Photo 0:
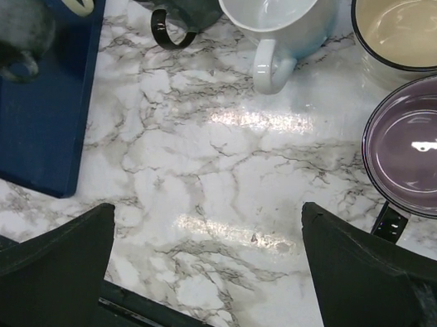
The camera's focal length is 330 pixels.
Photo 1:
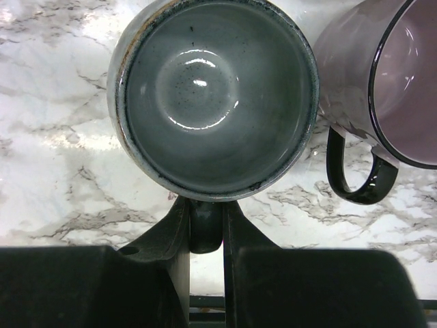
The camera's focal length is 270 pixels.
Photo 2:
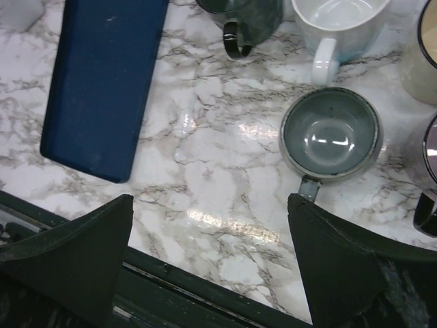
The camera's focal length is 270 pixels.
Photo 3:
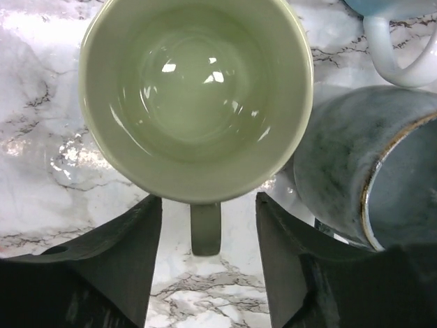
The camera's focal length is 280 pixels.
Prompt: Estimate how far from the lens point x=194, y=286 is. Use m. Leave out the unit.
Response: 0.229

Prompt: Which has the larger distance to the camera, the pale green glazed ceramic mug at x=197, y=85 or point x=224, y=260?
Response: point x=224, y=260

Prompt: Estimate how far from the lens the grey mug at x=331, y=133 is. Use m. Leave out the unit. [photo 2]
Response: 0.305

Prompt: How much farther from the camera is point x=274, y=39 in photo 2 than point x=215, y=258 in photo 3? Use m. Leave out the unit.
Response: 0.115

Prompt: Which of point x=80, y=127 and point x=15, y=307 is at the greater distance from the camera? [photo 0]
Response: point x=80, y=127

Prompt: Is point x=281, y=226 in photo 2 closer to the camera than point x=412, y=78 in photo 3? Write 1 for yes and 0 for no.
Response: 0

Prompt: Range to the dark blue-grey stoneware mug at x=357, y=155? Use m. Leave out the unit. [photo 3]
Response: 0.127

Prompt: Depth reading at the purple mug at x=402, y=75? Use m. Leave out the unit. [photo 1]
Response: 0.190

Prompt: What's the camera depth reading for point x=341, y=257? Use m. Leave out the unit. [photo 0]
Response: 0.098

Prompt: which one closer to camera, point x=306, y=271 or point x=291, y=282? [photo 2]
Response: point x=306, y=271

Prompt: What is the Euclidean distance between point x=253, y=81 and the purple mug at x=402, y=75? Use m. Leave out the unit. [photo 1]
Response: 0.131

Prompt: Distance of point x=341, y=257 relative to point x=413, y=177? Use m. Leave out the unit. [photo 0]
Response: 0.216

